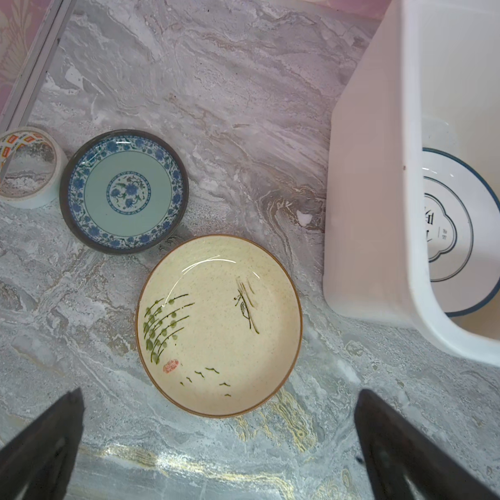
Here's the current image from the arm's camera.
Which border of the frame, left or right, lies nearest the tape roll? left
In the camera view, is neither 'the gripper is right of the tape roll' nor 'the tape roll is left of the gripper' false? yes
